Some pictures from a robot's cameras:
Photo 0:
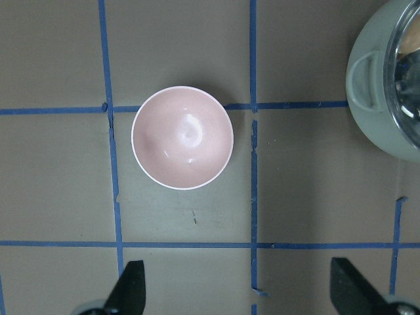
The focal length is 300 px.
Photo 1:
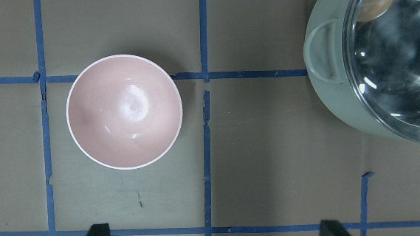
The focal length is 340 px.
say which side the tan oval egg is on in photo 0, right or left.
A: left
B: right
B
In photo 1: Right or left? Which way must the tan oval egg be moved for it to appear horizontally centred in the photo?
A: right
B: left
B
